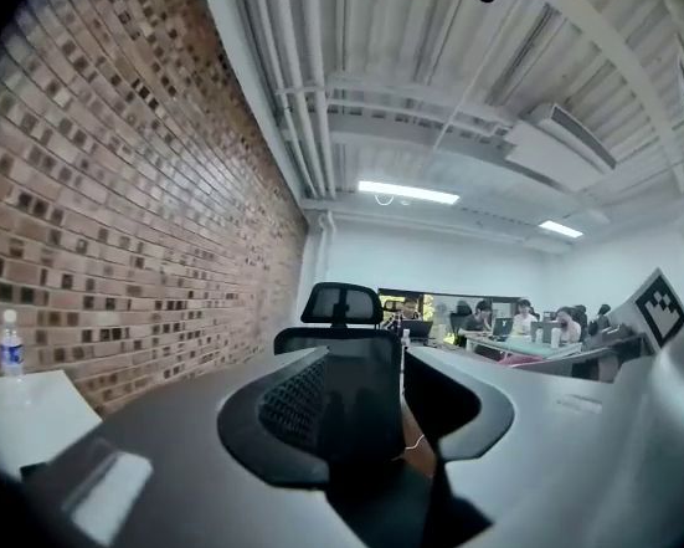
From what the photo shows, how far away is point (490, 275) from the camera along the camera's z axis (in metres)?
3.110

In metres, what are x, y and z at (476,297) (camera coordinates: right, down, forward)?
(2.616, 0.515, 3.153)

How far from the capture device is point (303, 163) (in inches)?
71.44

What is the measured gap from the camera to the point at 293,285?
9.513ft

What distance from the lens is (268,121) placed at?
1.275 meters

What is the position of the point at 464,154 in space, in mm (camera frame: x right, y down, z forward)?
(1227, -1208, 1438)

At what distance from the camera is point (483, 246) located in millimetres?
3117

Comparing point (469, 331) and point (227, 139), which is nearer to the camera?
point (227, 139)

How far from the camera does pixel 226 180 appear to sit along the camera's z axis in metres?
1.050

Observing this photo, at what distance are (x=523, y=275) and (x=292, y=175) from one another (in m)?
4.876

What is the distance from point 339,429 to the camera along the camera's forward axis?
562 millimetres

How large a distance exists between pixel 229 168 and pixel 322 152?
3.758 feet

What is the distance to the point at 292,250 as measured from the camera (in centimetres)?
265.7

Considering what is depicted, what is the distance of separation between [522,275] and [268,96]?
204.81 inches

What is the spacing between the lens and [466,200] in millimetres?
2486

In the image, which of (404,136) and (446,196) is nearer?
(404,136)

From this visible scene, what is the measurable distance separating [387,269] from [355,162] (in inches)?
70.72

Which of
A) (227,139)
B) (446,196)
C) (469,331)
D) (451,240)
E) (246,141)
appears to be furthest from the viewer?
(451,240)

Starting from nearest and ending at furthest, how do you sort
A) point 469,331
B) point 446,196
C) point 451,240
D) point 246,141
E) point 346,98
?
point 246,141 < point 346,98 < point 446,196 < point 469,331 < point 451,240

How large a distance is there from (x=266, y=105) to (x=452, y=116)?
1.489m

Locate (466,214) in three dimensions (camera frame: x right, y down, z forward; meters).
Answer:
(2.063, -0.982, 2.630)

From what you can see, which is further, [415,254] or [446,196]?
[415,254]

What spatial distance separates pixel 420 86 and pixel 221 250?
187.2cm
